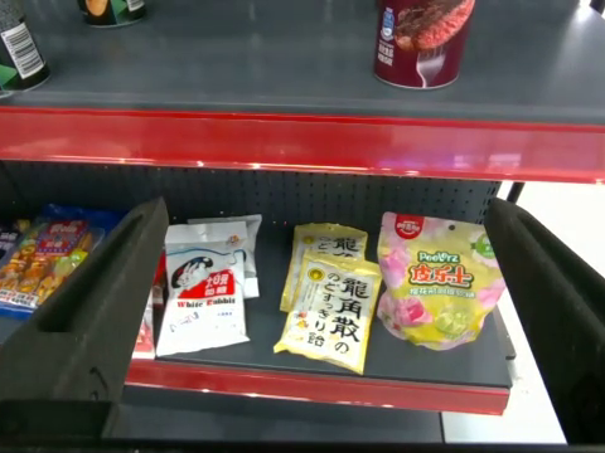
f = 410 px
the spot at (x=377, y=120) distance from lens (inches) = 11.3
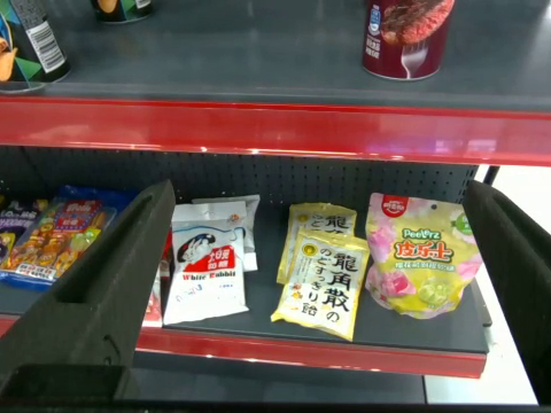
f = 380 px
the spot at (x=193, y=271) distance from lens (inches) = 25.7
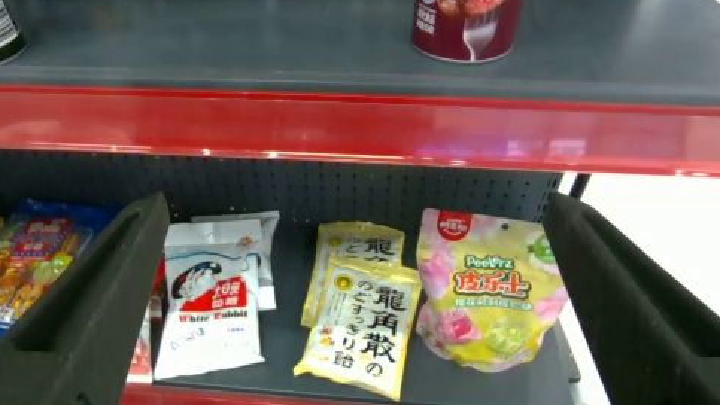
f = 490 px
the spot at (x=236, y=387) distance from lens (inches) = 22.9
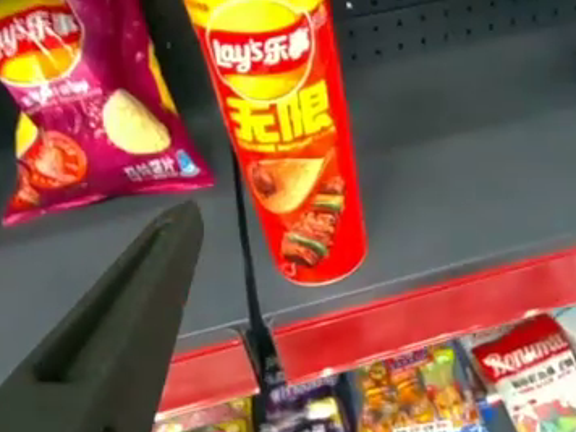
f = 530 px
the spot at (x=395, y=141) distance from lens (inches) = 16.8
